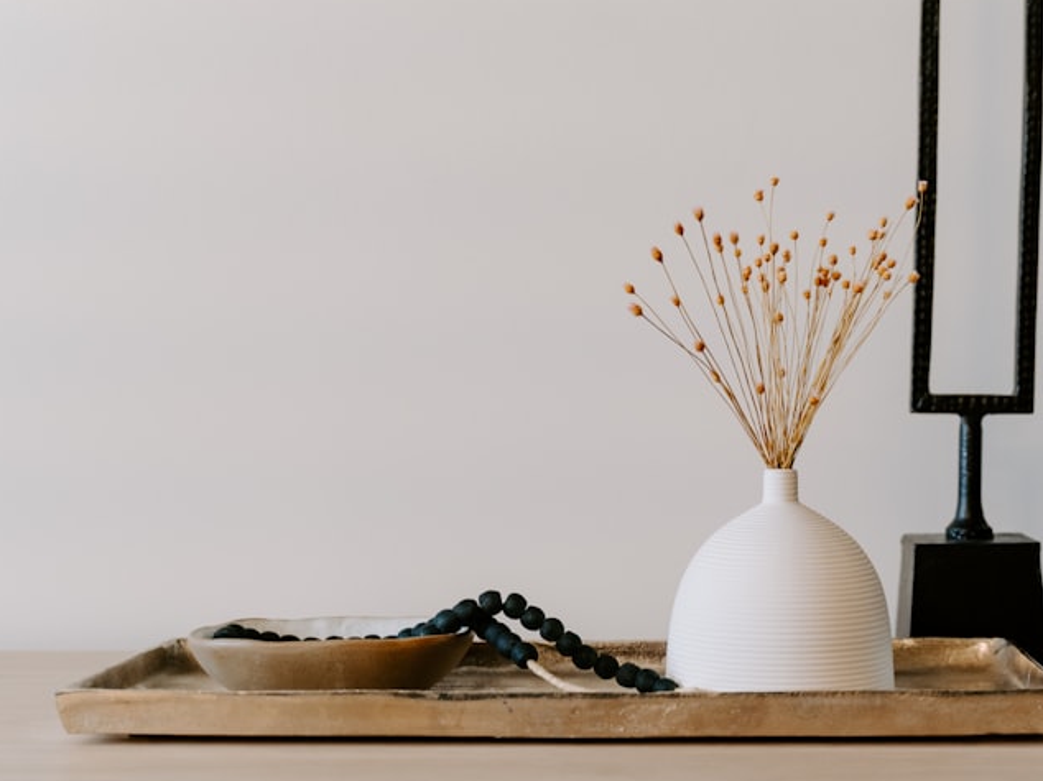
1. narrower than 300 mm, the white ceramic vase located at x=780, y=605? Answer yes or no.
yes
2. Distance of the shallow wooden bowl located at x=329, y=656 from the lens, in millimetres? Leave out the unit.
1217
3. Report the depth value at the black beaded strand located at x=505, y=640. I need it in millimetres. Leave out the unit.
1285
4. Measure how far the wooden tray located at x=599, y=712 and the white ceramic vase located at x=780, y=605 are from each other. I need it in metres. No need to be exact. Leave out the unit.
0.13
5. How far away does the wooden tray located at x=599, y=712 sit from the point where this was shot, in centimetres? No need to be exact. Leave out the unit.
116
